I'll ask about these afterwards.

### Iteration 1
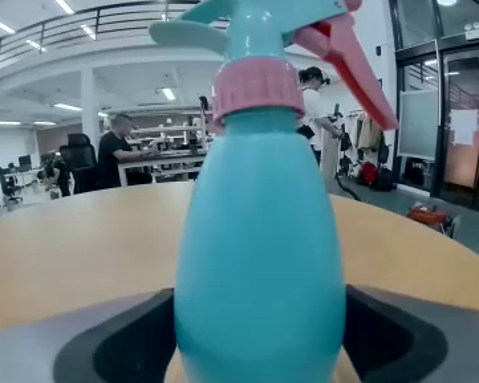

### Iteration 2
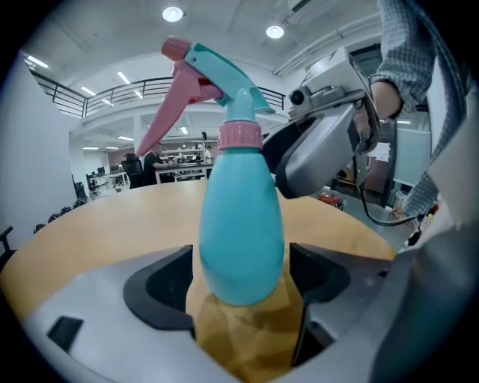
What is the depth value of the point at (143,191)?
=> 42.4 centimetres.
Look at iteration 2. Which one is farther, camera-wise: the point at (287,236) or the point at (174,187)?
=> The point at (174,187).
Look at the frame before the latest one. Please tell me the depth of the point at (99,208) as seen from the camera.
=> 39.5 centimetres.
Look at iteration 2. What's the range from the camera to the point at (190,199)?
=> 34.1 centimetres.
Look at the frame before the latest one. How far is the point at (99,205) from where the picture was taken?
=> 41.4 centimetres.
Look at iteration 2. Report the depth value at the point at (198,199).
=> 34.2 centimetres.
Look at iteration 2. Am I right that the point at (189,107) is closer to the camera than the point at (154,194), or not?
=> No.
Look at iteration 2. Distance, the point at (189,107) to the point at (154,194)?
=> 384.9 centimetres.
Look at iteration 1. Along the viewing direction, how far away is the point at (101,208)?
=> 39.9 centimetres.
